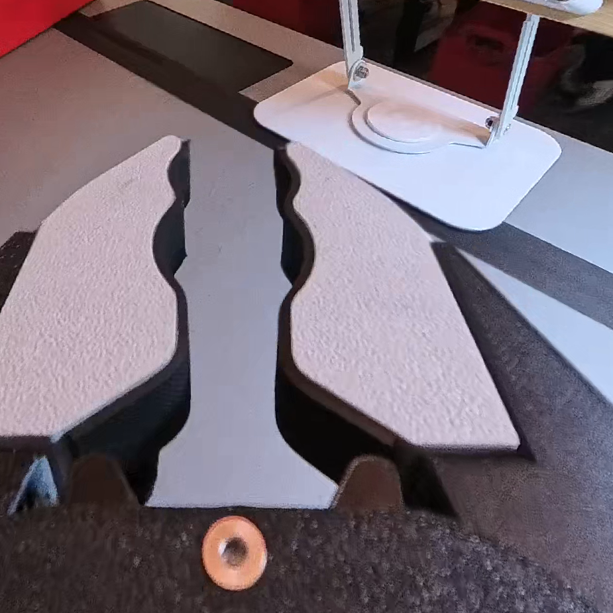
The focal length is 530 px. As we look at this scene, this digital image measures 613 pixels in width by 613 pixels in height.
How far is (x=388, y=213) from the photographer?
0.334 ft

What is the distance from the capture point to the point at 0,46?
47.1cm

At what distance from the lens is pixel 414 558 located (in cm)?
5.8

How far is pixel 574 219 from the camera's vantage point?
0.403m

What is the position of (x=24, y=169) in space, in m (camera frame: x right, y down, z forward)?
(-0.218, -0.104, 0.377)

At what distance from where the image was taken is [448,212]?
0.389 m

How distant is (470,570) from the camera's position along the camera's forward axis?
5.8 centimetres

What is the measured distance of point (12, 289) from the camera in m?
0.080

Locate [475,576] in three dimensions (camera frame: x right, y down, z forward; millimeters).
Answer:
(14, 23, 57)

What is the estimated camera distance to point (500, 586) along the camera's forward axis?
0.057 m

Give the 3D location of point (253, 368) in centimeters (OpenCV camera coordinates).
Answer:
(-3.0, 3.0, 30.0)

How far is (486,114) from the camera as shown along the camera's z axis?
1.565ft
